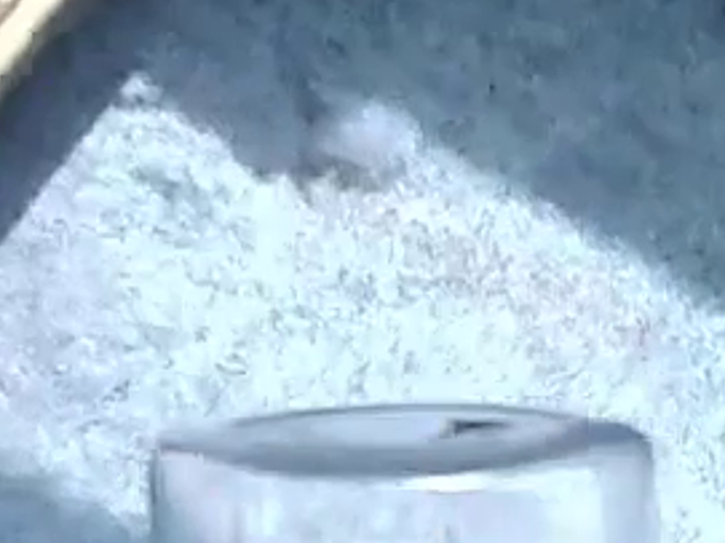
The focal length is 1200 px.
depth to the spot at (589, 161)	255mm
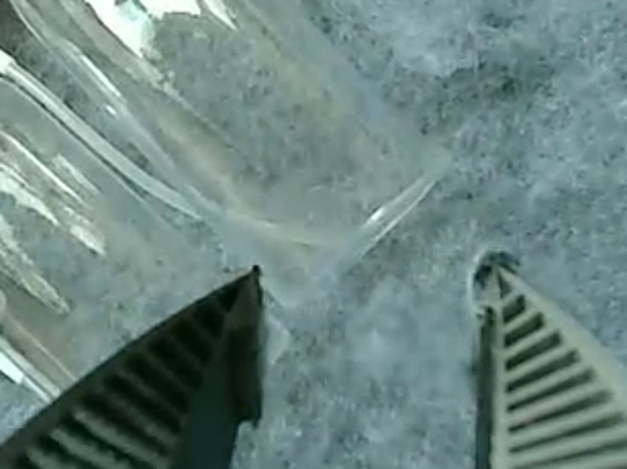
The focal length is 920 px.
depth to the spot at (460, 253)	194mm
